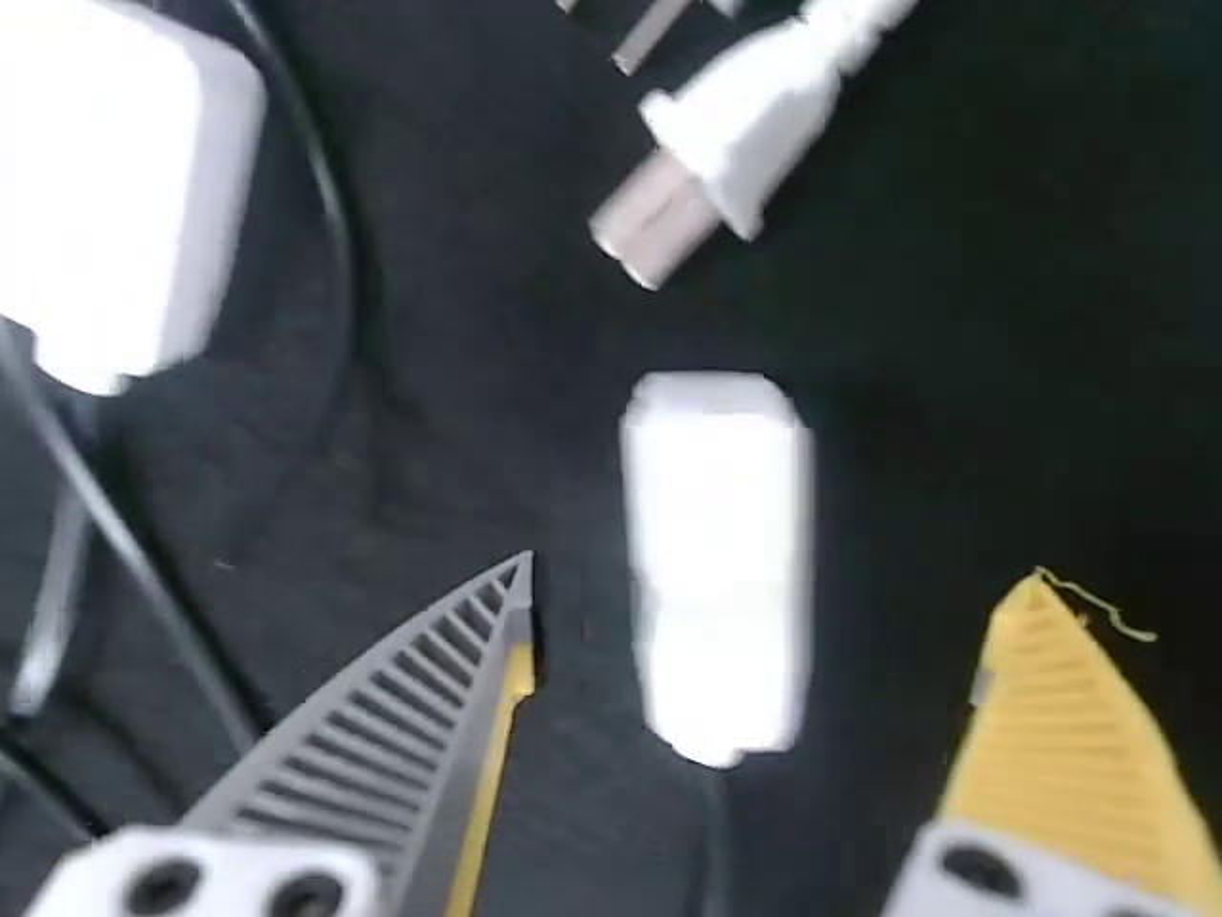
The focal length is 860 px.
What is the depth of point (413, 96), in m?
0.144
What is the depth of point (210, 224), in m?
0.145
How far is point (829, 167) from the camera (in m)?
0.137
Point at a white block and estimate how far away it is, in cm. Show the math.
Position in the image: (718, 554)
Endpoints: (717, 373), (717, 768)
Span in the image = 768 − 373 = 395 px
Physical span ≈ 7.1 cm
Distance from the camera = focal length × physical span ÷ span in the image = 860 × 7.1 ÷ 395 = 15.5 cm
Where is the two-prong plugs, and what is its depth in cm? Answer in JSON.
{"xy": [747, 142], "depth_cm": 13.6}
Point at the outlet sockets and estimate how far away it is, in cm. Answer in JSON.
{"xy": [115, 213], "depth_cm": 13.7}
